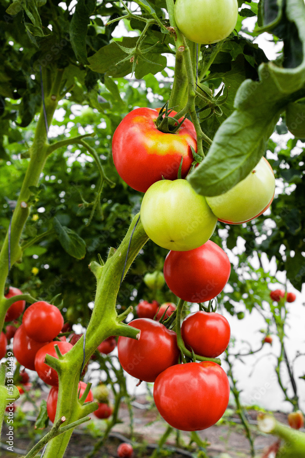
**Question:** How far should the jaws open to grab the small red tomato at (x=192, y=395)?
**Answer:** approximately 74 mm

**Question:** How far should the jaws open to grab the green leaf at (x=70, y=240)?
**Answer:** approximately 31 mm

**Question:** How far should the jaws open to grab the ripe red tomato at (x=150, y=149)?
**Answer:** approximately 75 mm

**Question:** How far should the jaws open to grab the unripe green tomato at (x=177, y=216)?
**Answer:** approximately 64 mm

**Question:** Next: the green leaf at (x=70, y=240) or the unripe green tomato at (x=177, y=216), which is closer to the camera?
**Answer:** the unripe green tomato

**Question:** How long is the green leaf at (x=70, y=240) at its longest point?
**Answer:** approximately 77 mm

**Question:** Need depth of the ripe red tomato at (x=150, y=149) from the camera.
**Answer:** approximately 457 mm

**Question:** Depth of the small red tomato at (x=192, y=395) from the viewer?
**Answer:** approximately 501 mm

